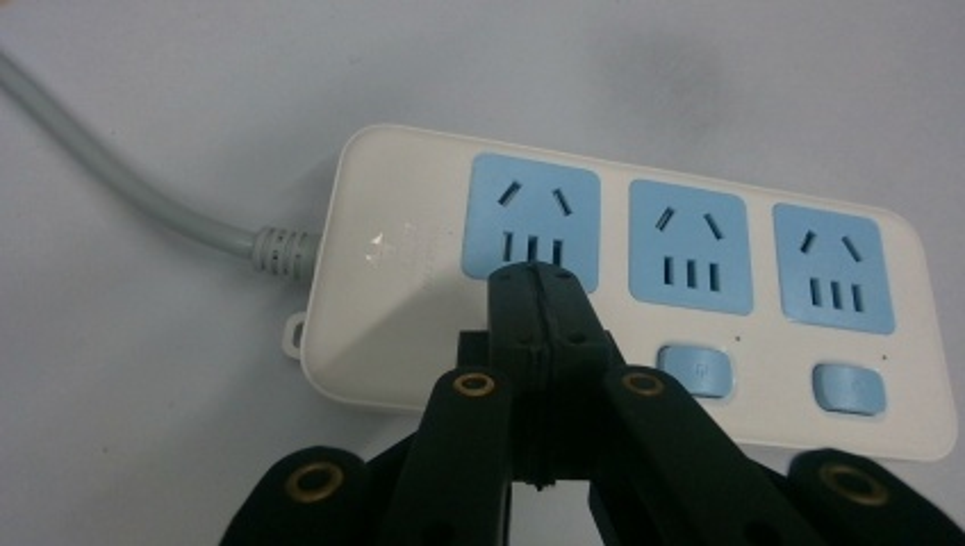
Assuming grippers parked at each side edge of the image and the closer one picks things up, will the left gripper pick up the power strip?
no

Someone directly behind the camera, looking where it looks, wants to face the button at pixel <850, 385>. Should they turn left or right?
right

A hand reaching in from which edge of the photo is more likely to knock the power strip, right or left?
right

If the camera swivels sideways, in which direction, left or right, is the button at pixel <850, 385> lost before it is ever centred?
left

